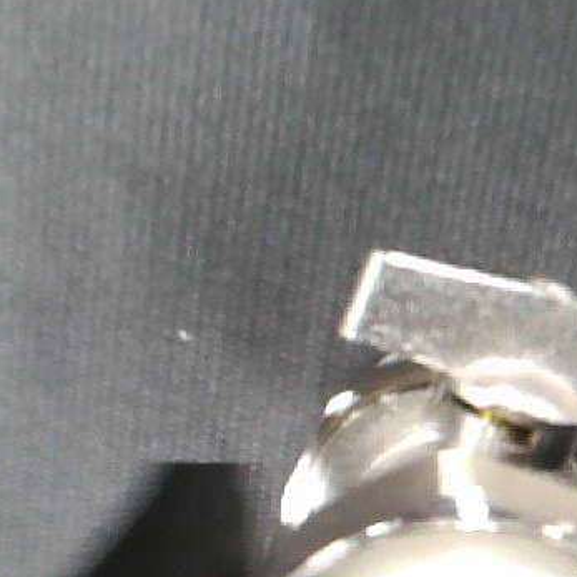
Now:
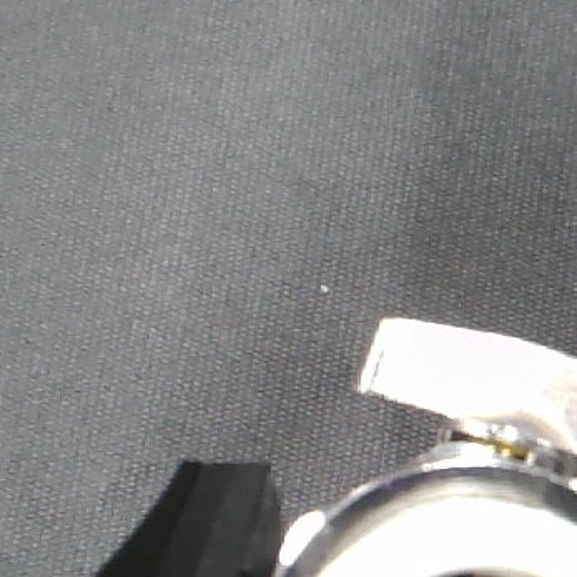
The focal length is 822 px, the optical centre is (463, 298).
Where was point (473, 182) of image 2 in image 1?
[406, 166]
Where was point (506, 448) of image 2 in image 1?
moved
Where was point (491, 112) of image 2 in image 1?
[438, 49]
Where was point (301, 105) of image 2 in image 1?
[128, 25]
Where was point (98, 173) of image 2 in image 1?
out of view
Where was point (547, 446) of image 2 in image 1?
moved
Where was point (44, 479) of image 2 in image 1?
out of view
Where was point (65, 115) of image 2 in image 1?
out of view
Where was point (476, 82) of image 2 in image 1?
out of view
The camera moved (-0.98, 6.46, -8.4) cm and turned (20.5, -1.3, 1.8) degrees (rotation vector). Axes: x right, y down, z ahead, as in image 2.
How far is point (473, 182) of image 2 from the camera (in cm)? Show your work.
In image 1: (406, 166)
Lens distortion: small
Without the rotation = (406, 166) rotated by (-20.5, 1.3, -1.8) degrees = (425, 465)
Disparity in y = 465 − 182 = 283 px
Pixels from centre = 465 − 298 = 167 px
Depth = (focal length × move down − pixels from centre × move ahead) ÷ disparity = (822 × 6.46 − 167 × (-8.4)) ÷ 283 = (5310.12 − (-1402.8)) ÷ 283 = 6712.92 ÷ 283 = 23.7 cm
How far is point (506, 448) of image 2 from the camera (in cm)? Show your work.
In image 1: it moved, so can't triangulate
Depth ≈ 12.2 cm
